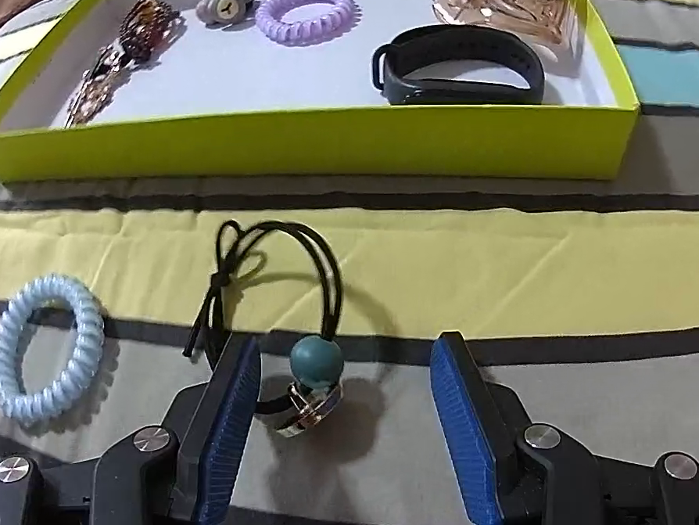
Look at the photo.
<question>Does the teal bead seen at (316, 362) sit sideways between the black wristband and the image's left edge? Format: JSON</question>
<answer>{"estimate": "yes"}</answer>
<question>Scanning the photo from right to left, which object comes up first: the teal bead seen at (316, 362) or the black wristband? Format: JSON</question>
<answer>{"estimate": "the black wristband"}</answer>
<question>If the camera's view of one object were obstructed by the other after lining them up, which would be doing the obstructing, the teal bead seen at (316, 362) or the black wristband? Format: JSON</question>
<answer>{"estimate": "the teal bead"}</answer>
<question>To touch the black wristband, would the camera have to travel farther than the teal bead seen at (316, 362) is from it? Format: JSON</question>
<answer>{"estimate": "yes"}</answer>
